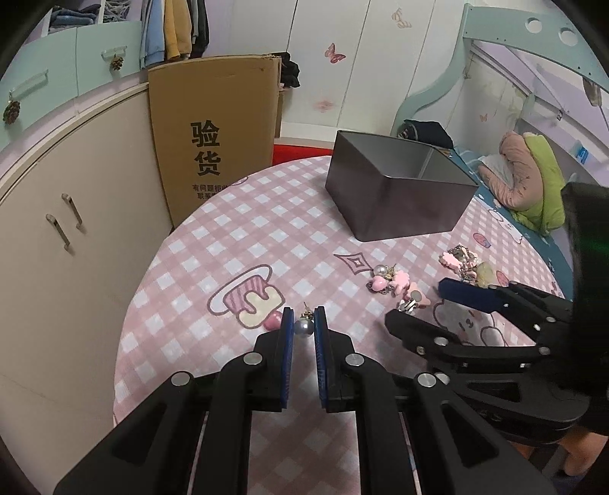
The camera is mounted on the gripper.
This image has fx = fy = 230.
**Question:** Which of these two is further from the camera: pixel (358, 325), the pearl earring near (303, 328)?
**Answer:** pixel (358, 325)

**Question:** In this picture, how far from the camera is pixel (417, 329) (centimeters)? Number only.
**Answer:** 12.1

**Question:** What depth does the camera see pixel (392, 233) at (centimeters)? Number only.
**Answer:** 21.3

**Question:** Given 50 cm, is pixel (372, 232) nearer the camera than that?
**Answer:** Yes.

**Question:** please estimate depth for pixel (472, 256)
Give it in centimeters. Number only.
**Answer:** 21.2

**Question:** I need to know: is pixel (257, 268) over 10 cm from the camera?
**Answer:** Yes.

